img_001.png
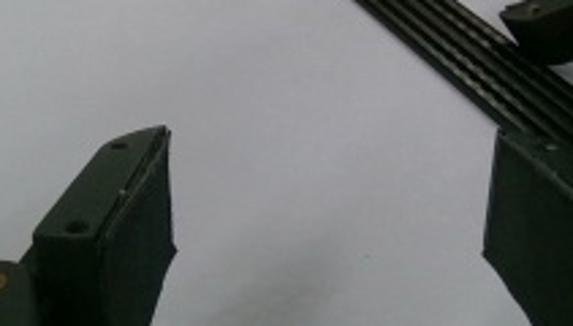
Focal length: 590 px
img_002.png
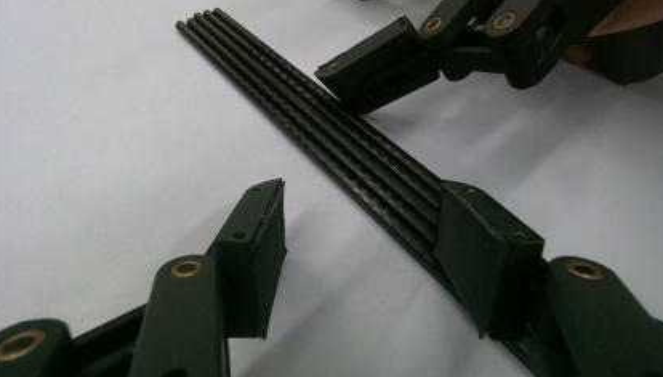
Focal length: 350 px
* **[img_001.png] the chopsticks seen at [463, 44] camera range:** 19 centimetres
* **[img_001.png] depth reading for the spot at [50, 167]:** 16 centimetres
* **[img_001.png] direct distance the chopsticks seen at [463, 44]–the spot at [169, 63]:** 9 centimetres
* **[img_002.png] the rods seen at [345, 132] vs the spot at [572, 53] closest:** the rods seen at [345, 132]
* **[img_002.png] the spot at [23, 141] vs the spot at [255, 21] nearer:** the spot at [23, 141]
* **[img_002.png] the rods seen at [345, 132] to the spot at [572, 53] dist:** 12 centimetres
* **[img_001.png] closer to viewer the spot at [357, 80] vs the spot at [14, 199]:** the spot at [14, 199]
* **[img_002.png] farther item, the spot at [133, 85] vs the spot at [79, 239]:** the spot at [133, 85]
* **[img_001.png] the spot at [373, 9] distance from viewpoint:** 19 centimetres
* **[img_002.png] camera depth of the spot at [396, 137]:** 14 centimetres
